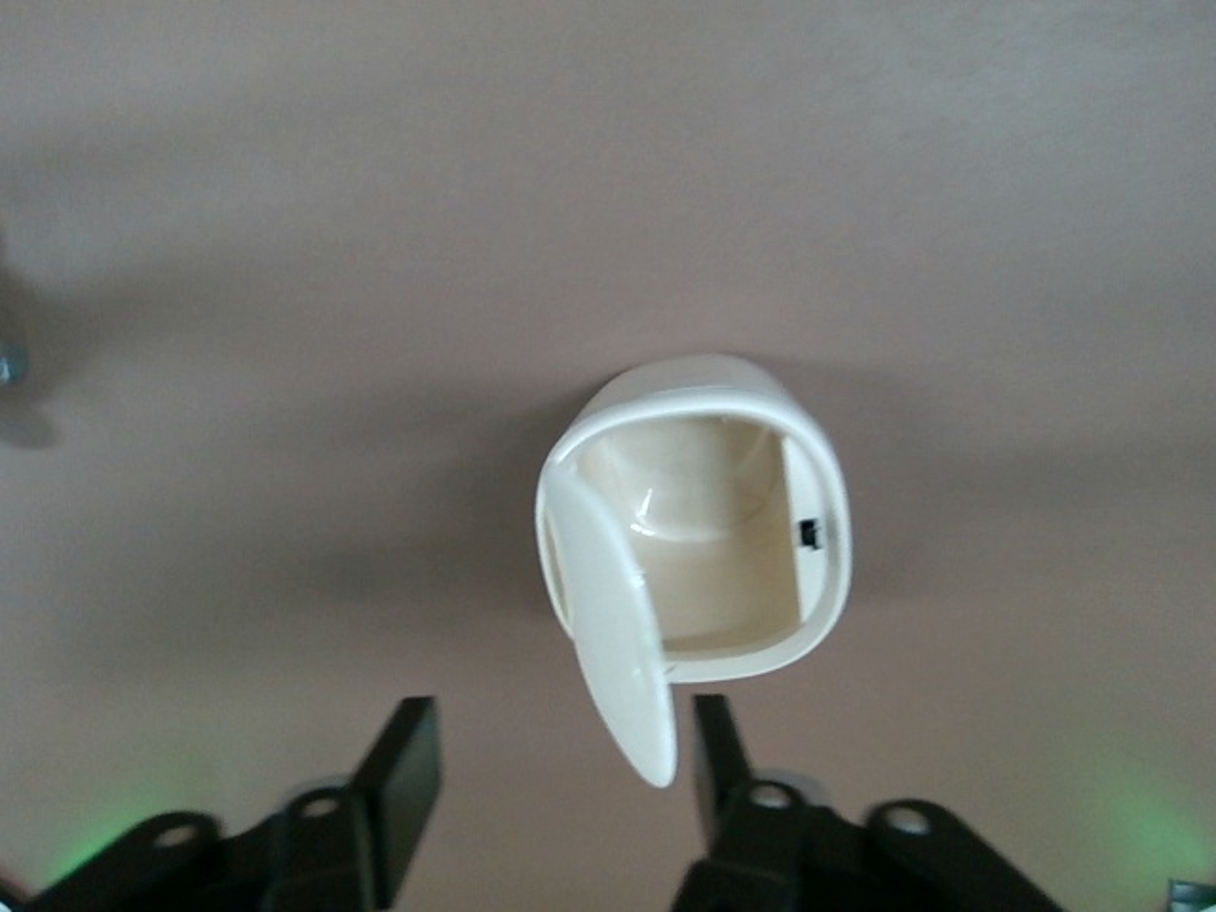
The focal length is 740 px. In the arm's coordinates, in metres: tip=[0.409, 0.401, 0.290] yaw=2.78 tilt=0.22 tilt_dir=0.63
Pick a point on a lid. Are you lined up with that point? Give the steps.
Lid: pixel (620, 627)
Going straight down, the gripper lands at: (660, 397)
Gap right in the picture ≈ -0.005 m
Gap up in the picture ≈ -0.052 m
Picture right, in the arm's axes = (cos(yaw), sin(yaw)) = (cos(2.78), sin(2.78)) = (-0.935, 0.354)
Picture up, in the arm's axes = (-sin(yaw), cos(yaw)) = (-0.354, -0.935)
Move = gap right × picture right + gap up × picture up = -0.005 × (-0.935, 0.354) + (-0.052) × (-0.354, -0.935) = (0.023, 0.047) m
New position = tip + move = (0.409, 0.401) + (0.023, 0.047) = (0.432, 0.448) m
Length of the move = √(0.023² + 0.047²) = 0.052 m
Lined up (within 0.02 m)? 0.052 ≥ 0.02, so no
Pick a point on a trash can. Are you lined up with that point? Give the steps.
Trash can: pixel (694, 544)
Going straight down, the gripper lands at: (660, 397)
Gap right in the picture ≈ 0.021 m
Gap up in the picture ≈ -0.083 m
Picture right, in the arm's axes = (cos(yaw), sin(yaw)) = (cos(2.78), sin(2.78)) = (-0.935, 0.354)
Picture up, in the arm's axes = (-sin(yaw), cos(yaw)) = (-0.354, -0.935)
Move = gap right × picture right + gap up × picture up = 0.021 × (-0.935, 0.354) + (-0.083) × (-0.354, -0.935) = (0.010, 0.085) m
New position = tip + move = (0.409, 0.401) + (0.010, 0.085) = (0.419, 0.486) m
Length of the move = √(0.010² + 0.085²) = 0.086 m
Lined up (within 0.02 m)? 0.086 ≥ 0.02, so no
